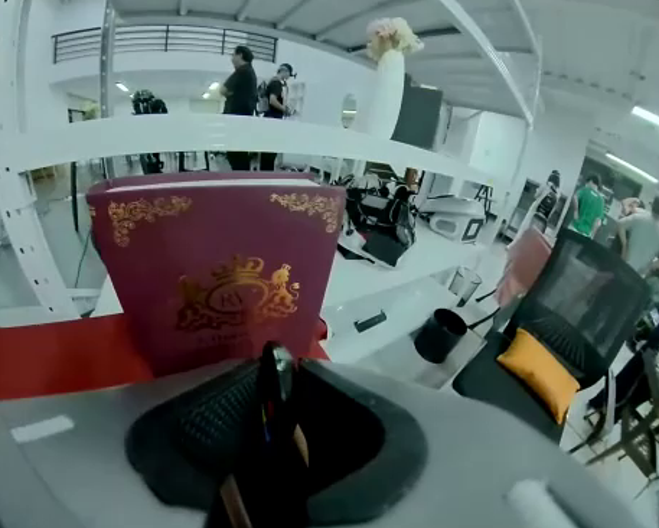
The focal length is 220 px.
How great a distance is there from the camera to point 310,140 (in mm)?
321

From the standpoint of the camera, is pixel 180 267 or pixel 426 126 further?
pixel 426 126

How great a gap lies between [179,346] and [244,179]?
0.139 m

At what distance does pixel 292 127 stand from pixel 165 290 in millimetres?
293

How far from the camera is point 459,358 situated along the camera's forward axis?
1308mm

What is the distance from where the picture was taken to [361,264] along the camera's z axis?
0.746 meters

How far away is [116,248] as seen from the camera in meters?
0.084

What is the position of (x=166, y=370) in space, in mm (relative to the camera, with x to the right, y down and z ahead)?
(-136, 96, 146)

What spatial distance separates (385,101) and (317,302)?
1.570 feet

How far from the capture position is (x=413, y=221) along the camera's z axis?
894 mm

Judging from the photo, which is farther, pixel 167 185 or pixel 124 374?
pixel 124 374

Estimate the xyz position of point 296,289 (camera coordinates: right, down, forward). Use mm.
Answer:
(-26, 20, 170)

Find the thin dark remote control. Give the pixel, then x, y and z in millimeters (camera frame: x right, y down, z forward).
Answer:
(369,322), at (163, 230, 867)

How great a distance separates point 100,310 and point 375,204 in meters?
1.048

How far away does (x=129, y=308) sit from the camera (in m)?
0.104

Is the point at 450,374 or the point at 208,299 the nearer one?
the point at 208,299

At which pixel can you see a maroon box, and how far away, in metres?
(222,258), 0.124 metres

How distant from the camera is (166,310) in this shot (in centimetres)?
12.0

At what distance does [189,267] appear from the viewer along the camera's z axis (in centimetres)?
11.5
